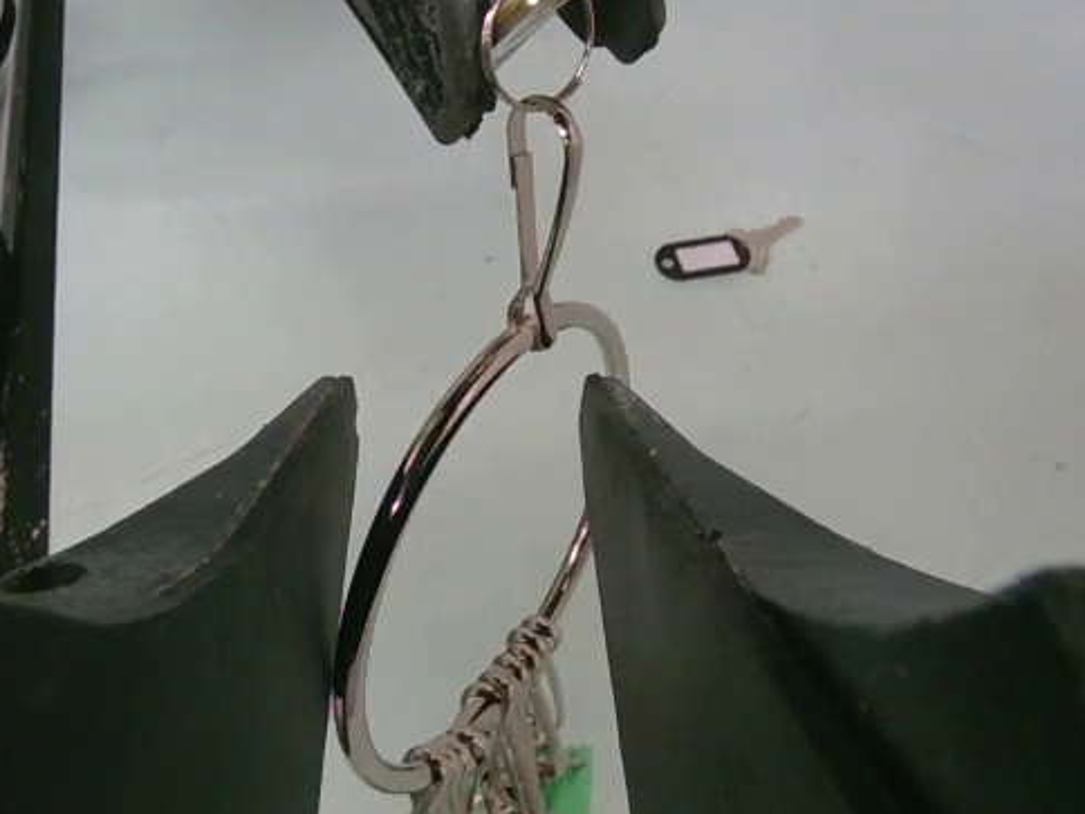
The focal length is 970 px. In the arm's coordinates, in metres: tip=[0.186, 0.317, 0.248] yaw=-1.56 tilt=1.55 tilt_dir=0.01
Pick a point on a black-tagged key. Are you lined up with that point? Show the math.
Black-tagged key: at (702, 256)
Spot straight below the gripper: (388, 751)
Gap right in the image ≈ 0.140 m
Gap up in the image ≈ 0.226 m
Image right, in the arm's axes = (cos(yaw), sin(yaw)) = (cos(-1.56), sin(-1.56)) = (0.011, -1.000)
Image up, in the arm's axes = (-sin(yaw), cos(yaw)) = (1.000, 0.011)
Move = gap right · image right + gap up · image up = 0.140 · (0.011, -1.000) + 0.226 · (1.000, 0.011) = (0.228, -0.138) m
Goal = tip + move = (0.186, 0.317) + (0.228, -0.138) = (0.414, 0.179) m
Length of the move = √(0.228² + (-0.138)²) = 0.267 m
Lined up (within 0.02 m)? 0.267 ≥ 0.02, so no
